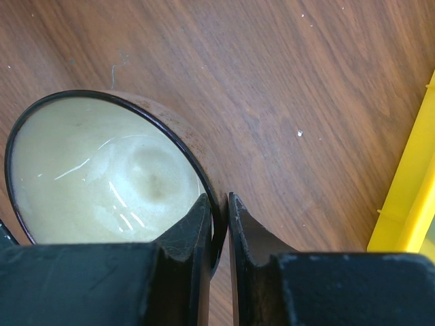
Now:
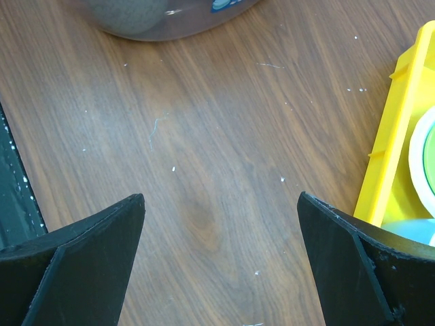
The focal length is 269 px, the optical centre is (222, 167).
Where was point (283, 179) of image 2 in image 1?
[300, 133]
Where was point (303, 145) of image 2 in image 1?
[329, 80]
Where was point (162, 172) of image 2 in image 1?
hidden
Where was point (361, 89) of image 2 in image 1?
out of view
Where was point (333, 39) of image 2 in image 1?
out of view
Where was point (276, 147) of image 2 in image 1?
[289, 87]
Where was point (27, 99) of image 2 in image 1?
out of view
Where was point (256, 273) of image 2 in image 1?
hidden
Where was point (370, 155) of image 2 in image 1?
[428, 86]
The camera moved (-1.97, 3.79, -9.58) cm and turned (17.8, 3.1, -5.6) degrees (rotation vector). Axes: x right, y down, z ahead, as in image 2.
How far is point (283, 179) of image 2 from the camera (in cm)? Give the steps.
Match in image 1: (300, 133)
Lens distortion: small
Without the rotation = (300, 133) rotated by (-17.8, -3.1, 5.6) degrees = (284, 224)
Disparity in y = 224 - 179 = 45 px
Pixels from centre = 224 - 167 = 57 px
Depth = (focal length · move down - pixels from centre · move ahead) / disparity = (269 · 3.79 - 57 · (-9.58)) / 45 = (1019.51 - (-546.06)) / 45 = 1565.57 / 45 = 34.8 cm
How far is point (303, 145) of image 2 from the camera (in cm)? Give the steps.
Match in image 1: (329, 80)
Lens distortion: small
Without the rotation = (329, 80) rotated by (-17.8, -3.1, 5.6) degrees = (312, 176)
Disparity in y = 176 - 145 = 31 px
Pixels from centre = 176 - 167 = 9 px
Depth = (focal length · move down - pixels from centre · move ahead) / disparity = (269 · 3.79 - 9 · (-9.58)) / 31 = (1019.51 - (-86.22)) / 31 = 1105.73 / 31 = 35.7 cm
